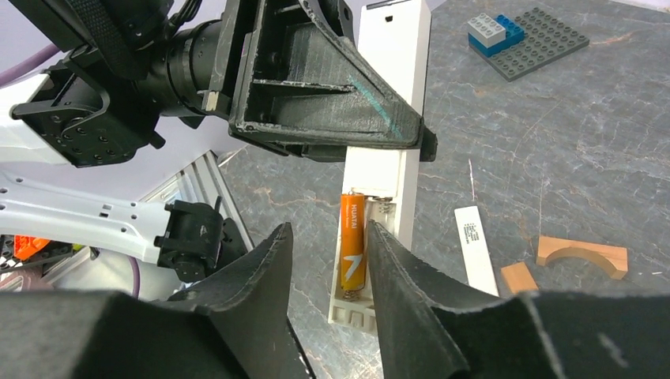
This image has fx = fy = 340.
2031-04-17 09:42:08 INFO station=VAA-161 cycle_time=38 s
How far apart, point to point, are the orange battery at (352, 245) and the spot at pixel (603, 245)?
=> Approx. 33.2 cm.
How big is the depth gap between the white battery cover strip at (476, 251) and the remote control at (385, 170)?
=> Approx. 26.0 cm.
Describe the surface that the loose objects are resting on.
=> A grey, marble-patterned tabletop
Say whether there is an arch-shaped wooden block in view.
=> Yes, there is an arch-shaped wooden block in view.
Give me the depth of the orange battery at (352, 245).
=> Approx. 14.8 cm.
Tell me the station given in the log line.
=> The station in the log line is VAA-161.
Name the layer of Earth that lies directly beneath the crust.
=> The mantle
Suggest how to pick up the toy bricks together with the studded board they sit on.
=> Grip the board by its edges and keep it level
